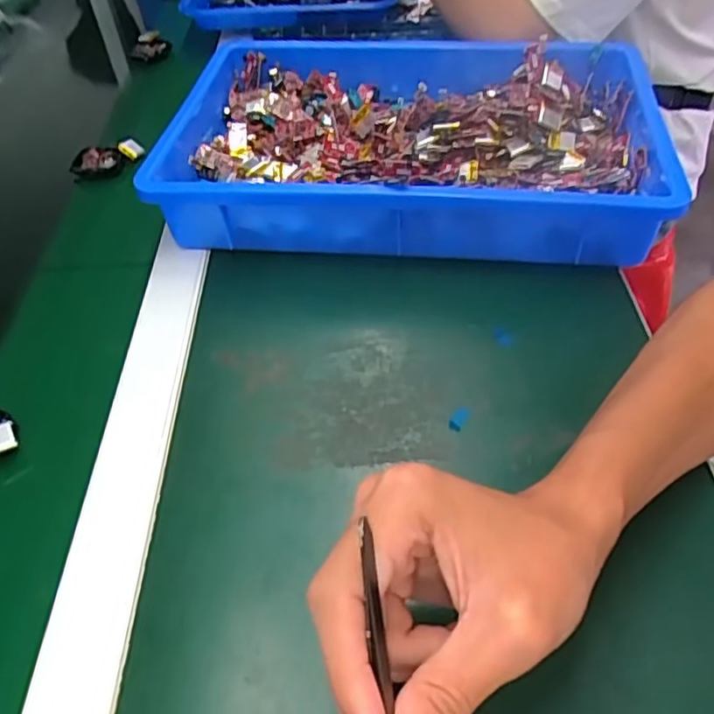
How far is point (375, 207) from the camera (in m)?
0.51
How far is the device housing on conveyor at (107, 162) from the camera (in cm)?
60.4
